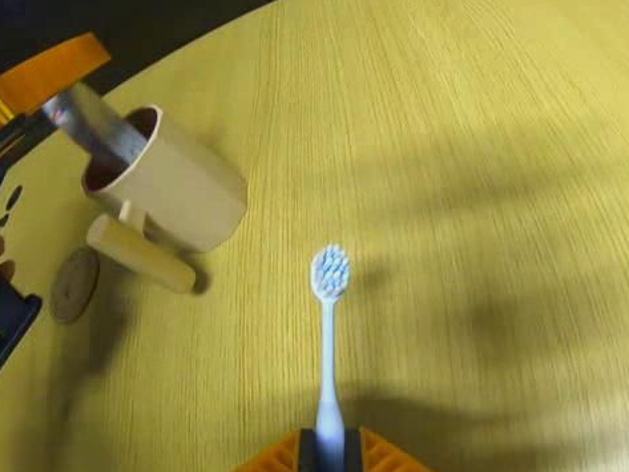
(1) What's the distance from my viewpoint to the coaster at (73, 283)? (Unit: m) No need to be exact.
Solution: 0.38 m
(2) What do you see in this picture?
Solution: I see a pale toothbrush between orange gripper fingers at the bottom, and a beige mug with a chunky handle at the left of a light wooden surface, with another orange-tipped tool reaching into it.
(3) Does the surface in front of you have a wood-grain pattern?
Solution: Yes, it does.
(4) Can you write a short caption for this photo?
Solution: A robot's gripper holds a toothbrush above a wooden table while another gripper reaches into a mug.
